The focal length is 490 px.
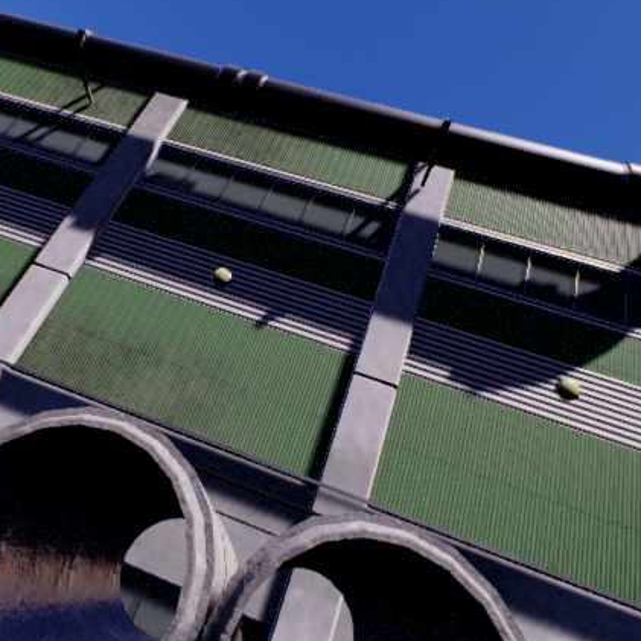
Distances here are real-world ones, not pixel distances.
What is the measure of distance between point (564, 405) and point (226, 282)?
25.7 ft

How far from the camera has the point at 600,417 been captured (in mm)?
11079

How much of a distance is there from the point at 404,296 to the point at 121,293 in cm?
668

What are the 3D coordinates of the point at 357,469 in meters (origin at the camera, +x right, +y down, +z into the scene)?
(0.66, 2.92, 9.63)

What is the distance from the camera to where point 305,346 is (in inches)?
434

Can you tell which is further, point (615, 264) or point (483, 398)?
point (615, 264)

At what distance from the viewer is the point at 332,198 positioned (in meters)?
13.4

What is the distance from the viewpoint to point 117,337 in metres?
10.5

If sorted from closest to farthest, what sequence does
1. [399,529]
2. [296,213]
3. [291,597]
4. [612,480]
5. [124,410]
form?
1. [399,529]
2. [291,597]
3. [124,410]
4. [612,480]
5. [296,213]

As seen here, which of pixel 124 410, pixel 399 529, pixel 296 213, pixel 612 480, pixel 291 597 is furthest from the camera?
pixel 296 213

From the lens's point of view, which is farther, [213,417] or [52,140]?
[52,140]

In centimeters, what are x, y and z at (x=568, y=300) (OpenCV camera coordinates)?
(585, -46, 1264)

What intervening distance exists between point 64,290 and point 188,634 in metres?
10.0

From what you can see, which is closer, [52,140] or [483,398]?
[483,398]

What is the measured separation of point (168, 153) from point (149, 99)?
7.37 ft

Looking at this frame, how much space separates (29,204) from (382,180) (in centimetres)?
950

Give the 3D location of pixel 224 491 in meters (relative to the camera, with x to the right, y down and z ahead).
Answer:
(-1.90, 3.33, 9.28)

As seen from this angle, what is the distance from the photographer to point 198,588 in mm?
2985

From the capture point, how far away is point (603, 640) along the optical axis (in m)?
9.02

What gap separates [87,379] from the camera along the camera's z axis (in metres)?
9.96

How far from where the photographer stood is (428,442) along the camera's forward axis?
10317mm

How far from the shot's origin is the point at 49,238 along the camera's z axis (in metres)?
11.6

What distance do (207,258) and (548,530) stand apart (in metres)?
9.21
